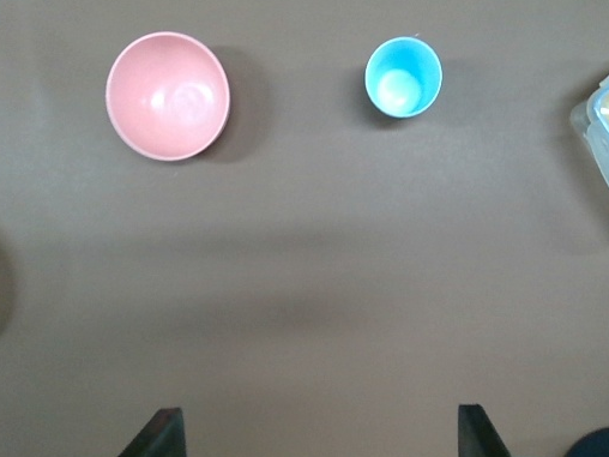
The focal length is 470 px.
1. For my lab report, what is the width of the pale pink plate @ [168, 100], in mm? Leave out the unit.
131
